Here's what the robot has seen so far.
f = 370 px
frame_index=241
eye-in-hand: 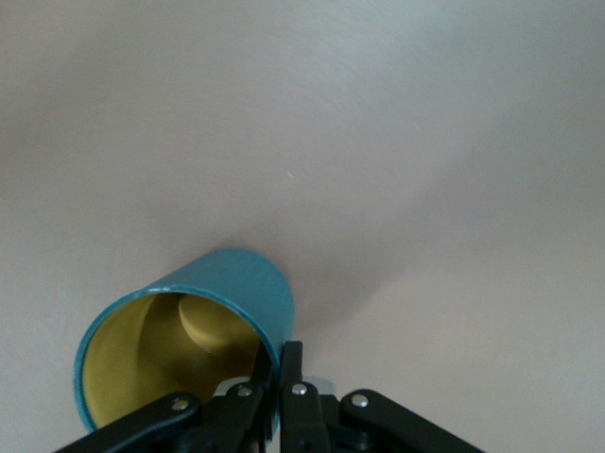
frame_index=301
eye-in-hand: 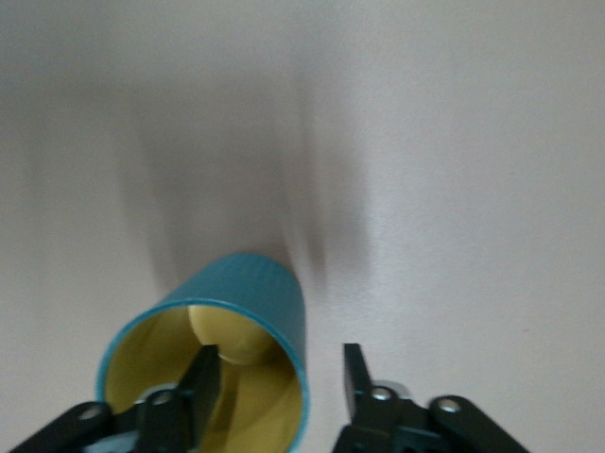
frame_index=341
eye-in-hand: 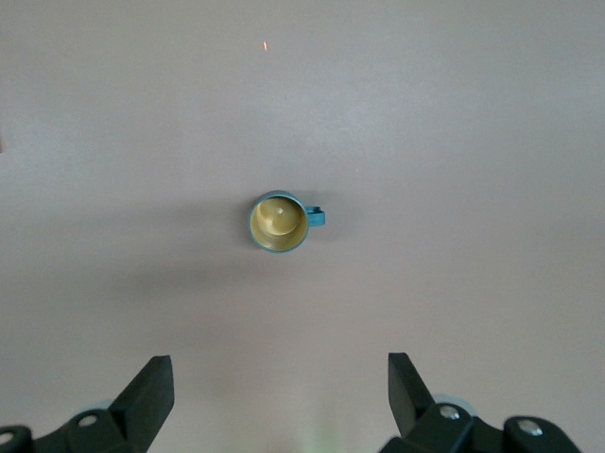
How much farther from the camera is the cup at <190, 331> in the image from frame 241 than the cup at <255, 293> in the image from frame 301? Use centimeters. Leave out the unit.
6.7
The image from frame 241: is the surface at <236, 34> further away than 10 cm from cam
yes
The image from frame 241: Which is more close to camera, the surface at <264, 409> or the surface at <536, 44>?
surface at <264, 409>
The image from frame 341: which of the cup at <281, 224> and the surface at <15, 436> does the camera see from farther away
cup at <281, 224>
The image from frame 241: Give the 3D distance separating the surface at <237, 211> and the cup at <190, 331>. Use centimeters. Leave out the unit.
7.7
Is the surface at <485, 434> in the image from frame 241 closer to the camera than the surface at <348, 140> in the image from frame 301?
no
